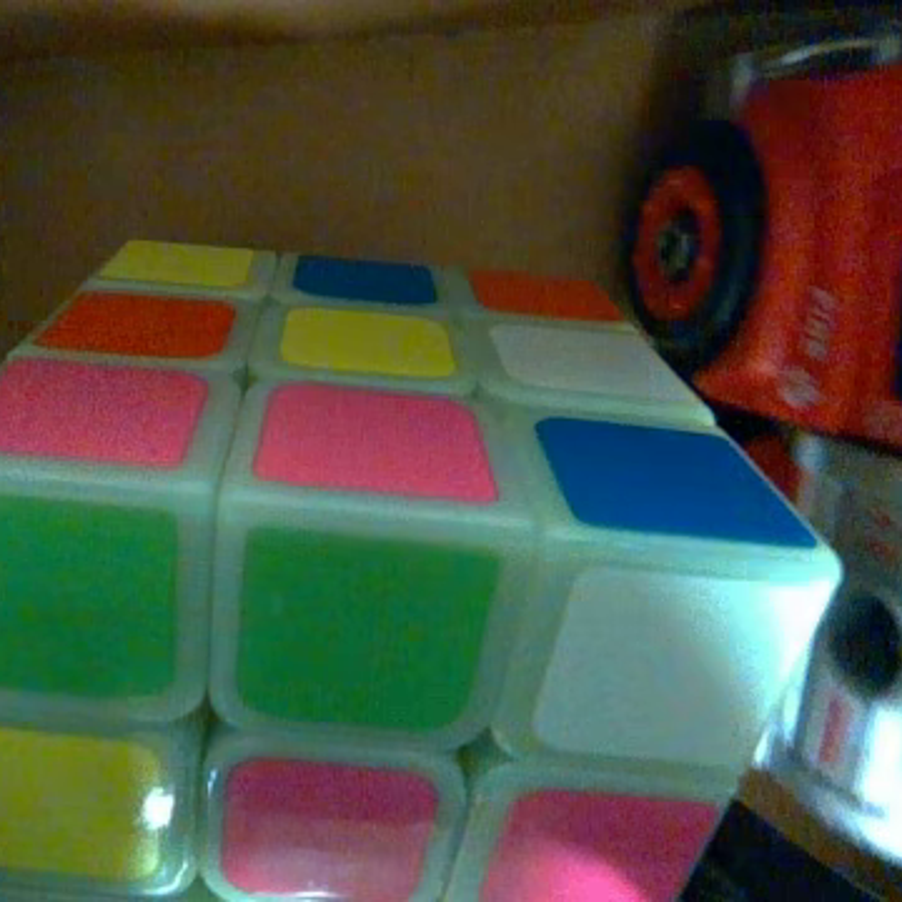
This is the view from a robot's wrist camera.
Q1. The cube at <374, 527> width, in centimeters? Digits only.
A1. 1.8

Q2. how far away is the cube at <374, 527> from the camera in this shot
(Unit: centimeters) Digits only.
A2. 4.7

